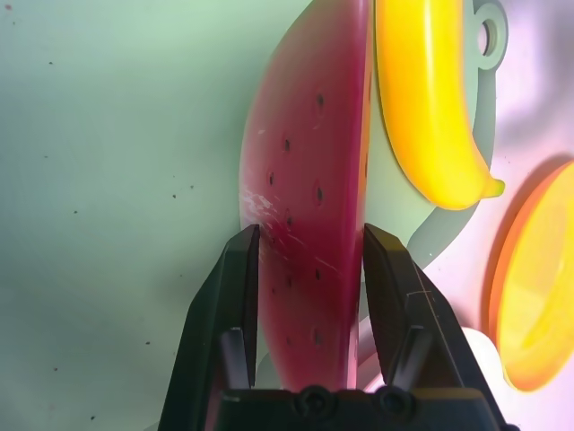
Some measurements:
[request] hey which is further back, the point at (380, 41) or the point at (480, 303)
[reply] the point at (480, 303)
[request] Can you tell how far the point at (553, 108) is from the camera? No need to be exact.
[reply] 251 mm
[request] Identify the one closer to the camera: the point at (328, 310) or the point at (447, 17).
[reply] the point at (328, 310)
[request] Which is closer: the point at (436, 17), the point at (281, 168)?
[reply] the point at (281, 168)
